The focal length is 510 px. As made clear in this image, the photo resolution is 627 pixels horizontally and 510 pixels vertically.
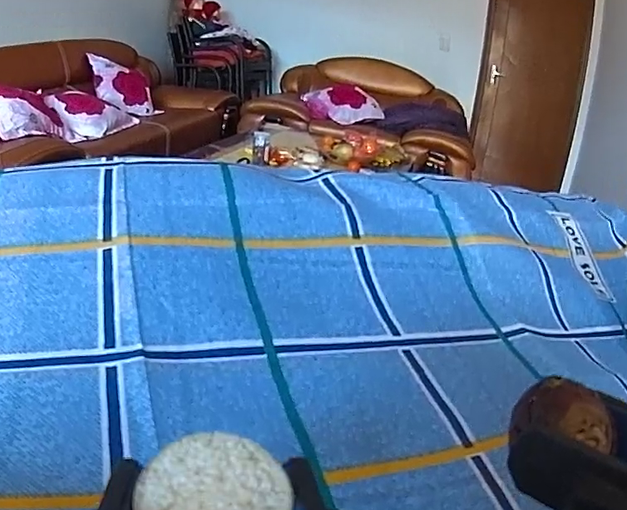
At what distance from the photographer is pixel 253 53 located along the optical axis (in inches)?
148.05

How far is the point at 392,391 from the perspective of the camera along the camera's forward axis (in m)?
0.243

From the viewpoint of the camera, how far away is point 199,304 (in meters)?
0.259

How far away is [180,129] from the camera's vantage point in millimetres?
2693

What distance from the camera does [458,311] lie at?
31.8 cm

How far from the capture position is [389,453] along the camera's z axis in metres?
0.206

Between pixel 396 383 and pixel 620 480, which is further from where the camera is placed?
pixel 396 383

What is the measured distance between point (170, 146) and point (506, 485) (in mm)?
2630

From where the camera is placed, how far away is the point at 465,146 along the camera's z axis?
325.0cm

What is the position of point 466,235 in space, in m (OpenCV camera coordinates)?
(0.113, -0.017, 0.364)

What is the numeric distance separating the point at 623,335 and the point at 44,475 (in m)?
0.414

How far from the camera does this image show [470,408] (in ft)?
0.794

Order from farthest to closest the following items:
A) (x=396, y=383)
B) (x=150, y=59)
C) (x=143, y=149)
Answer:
(x=150, y=59) > (x=143, y=149) > (x=396, y=383)

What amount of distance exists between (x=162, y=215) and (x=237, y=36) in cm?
376.0

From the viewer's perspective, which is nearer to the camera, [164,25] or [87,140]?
[87,140]

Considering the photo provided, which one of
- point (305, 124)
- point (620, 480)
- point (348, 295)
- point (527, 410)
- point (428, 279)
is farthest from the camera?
point (305, 124)

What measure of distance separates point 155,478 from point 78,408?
0.120m

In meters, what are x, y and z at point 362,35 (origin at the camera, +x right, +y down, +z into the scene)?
(0.465, -1.793, 3.883)

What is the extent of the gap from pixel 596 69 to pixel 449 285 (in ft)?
14.122

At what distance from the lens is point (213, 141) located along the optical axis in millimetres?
3030

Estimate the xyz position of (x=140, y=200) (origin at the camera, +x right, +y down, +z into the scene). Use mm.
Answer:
(-106, -36, 303)

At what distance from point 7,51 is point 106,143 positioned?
872 millimetres
